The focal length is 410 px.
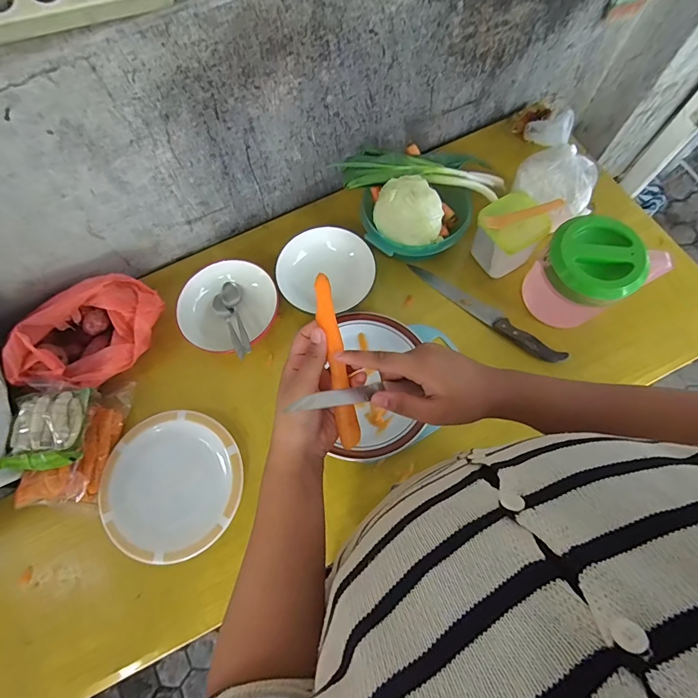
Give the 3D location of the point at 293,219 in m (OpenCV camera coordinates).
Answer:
(-0.112, -0.258, 0.826)

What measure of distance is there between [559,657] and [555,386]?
10.29 inches

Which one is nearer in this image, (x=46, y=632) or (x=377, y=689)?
(x=377, y=689)

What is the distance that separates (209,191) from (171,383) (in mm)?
336

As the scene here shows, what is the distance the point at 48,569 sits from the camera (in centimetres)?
63.1

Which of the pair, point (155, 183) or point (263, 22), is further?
point (155, 183)

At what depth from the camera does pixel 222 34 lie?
506mm

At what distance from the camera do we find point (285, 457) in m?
0.37

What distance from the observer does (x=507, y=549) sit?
0.698 feet

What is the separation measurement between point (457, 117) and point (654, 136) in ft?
2.05

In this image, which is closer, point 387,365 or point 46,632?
point 387,365

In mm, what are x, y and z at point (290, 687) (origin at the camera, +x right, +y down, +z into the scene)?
(-43, 249, 304)

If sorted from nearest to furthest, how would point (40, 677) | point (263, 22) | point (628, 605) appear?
point (628, 605)
point (263, 22)
point (40, 677)

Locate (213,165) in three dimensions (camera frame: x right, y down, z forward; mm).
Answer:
(-217, -293, 661)

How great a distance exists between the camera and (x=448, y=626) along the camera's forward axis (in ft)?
0.65

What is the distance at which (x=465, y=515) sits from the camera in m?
0.24

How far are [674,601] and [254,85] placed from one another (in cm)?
68.0

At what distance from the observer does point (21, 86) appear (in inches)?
17.81

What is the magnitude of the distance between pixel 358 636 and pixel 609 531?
0.14 meters

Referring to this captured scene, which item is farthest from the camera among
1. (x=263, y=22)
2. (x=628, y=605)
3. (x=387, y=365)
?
(x=263, y=22)

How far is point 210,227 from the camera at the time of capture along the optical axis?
30.42 inches

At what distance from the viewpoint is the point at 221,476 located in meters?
0.63

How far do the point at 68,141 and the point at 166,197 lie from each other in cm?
16.2
